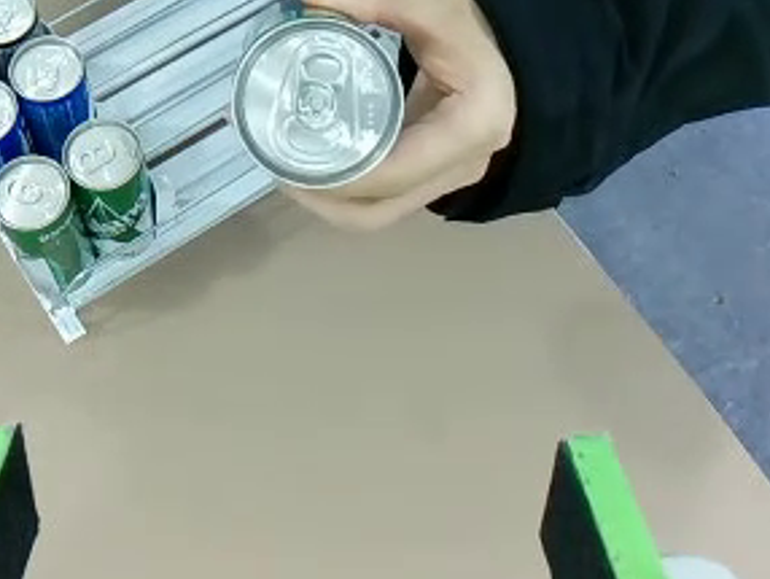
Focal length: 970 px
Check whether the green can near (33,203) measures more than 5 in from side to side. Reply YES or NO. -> NO.
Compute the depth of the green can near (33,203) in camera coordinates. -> I'd estimate 59.7 cm.
